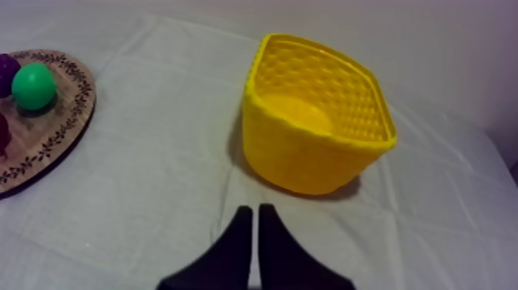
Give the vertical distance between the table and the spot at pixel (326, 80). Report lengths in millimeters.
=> 55 mm
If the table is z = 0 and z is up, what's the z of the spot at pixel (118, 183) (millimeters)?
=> 0 mm
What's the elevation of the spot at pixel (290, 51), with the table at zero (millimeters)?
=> 81 mm
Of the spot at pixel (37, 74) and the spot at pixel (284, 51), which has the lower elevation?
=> The spot at pixel (37, 74)
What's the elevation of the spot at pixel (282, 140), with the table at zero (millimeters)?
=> 80 mm
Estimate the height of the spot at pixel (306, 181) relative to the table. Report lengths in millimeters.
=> 33 mm
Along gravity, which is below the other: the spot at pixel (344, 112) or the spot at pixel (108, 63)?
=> The spot at pixel (108, 63)
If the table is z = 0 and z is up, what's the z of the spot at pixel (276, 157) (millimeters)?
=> 54 mm
